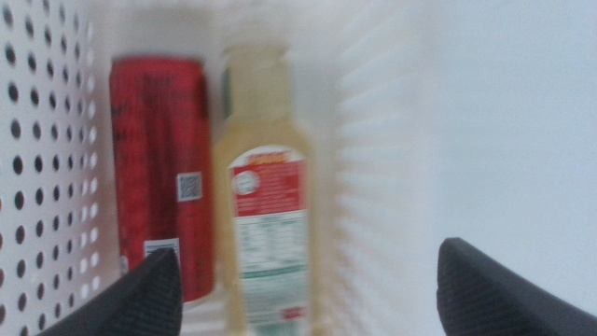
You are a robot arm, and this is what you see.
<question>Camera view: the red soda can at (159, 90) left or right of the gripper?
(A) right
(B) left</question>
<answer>B</answer>
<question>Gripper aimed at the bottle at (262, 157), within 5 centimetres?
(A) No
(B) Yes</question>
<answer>B</answer>
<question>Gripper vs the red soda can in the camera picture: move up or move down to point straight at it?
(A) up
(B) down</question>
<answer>A</answer>
